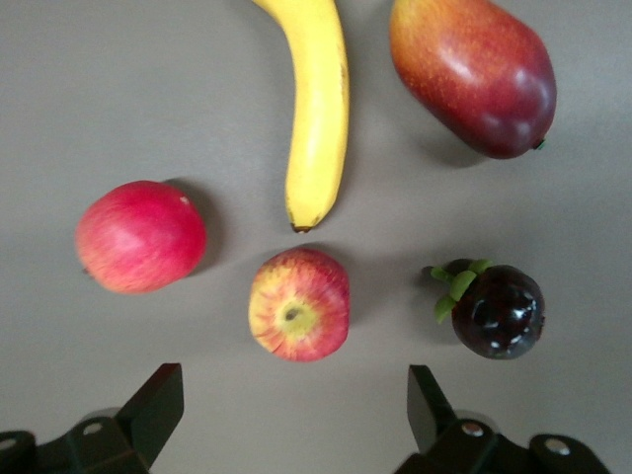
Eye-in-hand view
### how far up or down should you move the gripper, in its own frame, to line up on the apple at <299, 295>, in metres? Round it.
0.02 metres up

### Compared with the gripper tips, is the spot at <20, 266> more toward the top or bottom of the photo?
Top

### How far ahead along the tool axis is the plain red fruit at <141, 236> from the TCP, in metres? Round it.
0.07 metres

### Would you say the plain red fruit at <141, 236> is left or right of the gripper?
Left

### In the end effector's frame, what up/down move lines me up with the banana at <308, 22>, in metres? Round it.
0.19 metres up

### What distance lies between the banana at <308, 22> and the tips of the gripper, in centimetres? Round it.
20 centimetres

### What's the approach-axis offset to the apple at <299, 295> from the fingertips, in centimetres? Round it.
8 centimetres

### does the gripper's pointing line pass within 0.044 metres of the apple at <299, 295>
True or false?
True

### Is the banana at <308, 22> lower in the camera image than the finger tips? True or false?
False

